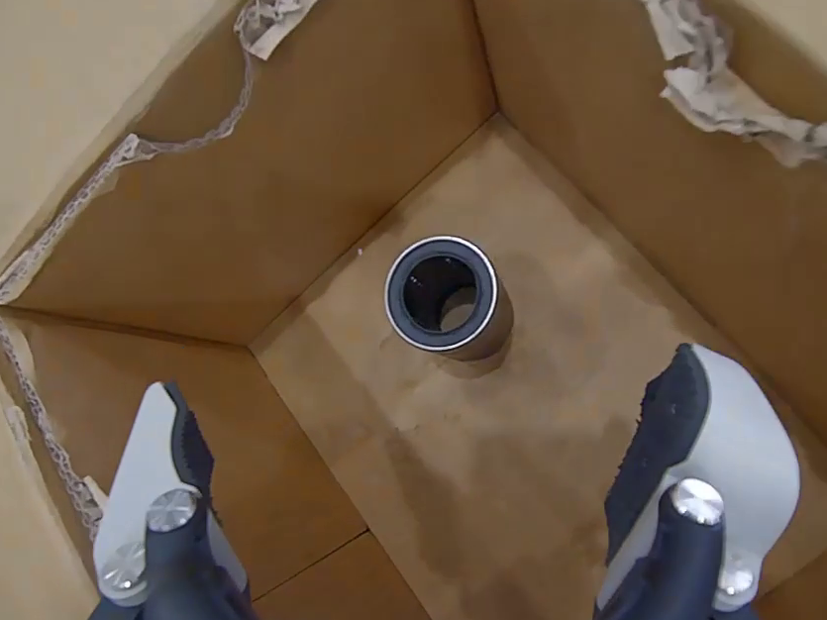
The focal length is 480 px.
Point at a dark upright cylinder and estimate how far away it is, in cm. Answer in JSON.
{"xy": [447, 304], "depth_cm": 25.3}
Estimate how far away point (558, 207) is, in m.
0.264
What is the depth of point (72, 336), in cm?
19.3
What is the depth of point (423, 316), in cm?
23.3
